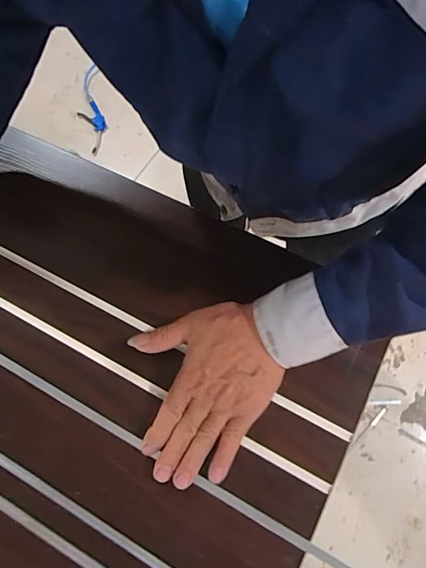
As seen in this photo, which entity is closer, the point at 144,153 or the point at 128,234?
the point at 128,234

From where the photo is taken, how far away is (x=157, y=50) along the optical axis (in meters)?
0.27

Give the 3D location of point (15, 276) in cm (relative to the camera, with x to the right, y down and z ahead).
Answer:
(-22.5, -0.9, 45.4)

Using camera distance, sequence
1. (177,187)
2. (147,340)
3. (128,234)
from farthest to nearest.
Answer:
1. (177,187)
2. (128,234)
3. (147,340)

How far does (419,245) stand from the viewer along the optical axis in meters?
0.29

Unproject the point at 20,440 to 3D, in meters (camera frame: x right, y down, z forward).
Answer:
(-0.191, 0.155, 0.394)

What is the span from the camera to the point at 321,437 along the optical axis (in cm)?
37.6

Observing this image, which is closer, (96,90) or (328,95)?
(328,95)

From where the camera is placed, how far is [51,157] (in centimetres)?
49.1

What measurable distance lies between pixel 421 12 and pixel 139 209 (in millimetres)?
355

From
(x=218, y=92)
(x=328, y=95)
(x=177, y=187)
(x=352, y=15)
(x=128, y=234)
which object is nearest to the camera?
(x=352, y=15)

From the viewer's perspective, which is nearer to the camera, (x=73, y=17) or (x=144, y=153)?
(x=73, y=17)

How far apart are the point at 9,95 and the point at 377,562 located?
128.1 cm

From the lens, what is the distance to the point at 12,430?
0.40 meters

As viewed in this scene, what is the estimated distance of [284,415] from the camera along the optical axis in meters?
0.39

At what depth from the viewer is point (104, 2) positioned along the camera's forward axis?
0.25 metres

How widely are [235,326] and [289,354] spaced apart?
5.3 centimetres

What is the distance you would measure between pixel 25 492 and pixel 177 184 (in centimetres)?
123.3

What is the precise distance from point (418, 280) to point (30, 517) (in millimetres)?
389

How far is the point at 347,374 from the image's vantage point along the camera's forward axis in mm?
396

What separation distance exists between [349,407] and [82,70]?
1767 mm

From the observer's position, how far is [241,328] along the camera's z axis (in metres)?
0.36

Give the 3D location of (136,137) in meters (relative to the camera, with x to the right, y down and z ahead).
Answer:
(-0.300, -0.577, 1.568)
